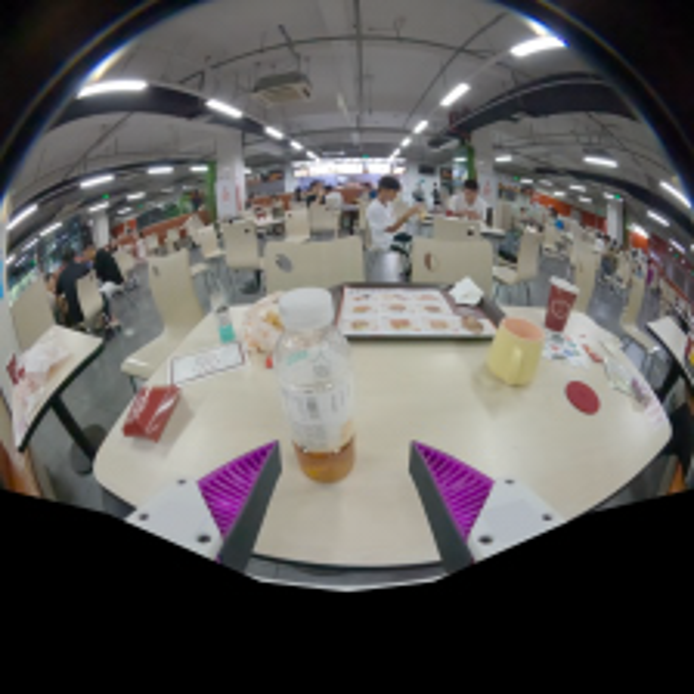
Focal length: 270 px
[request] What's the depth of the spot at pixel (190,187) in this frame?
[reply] about 19 ft
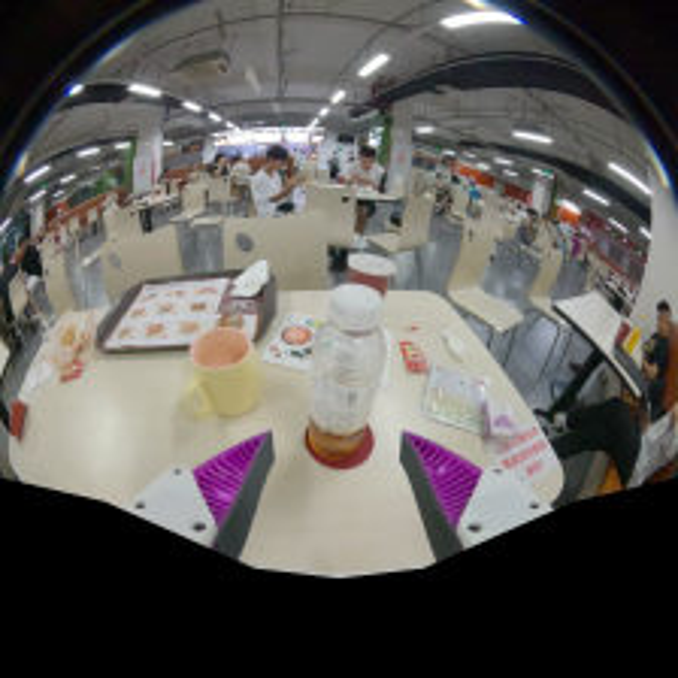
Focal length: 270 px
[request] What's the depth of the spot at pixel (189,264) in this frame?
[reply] about 8 ft
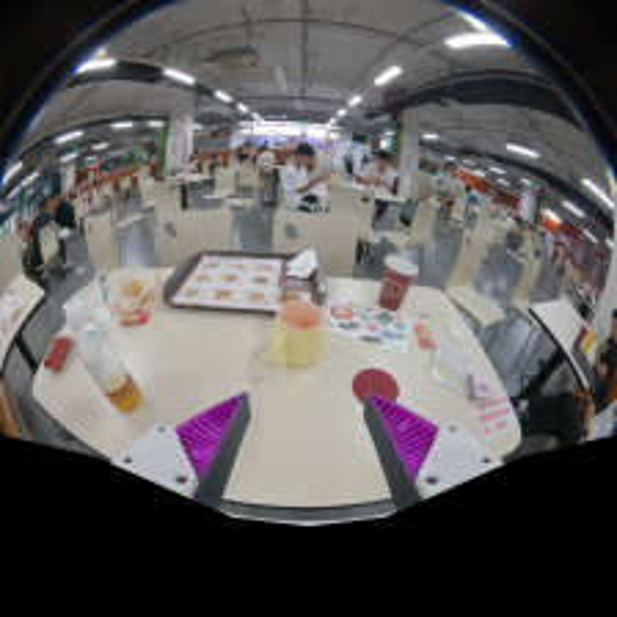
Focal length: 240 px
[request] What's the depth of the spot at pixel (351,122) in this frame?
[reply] about 19 ft
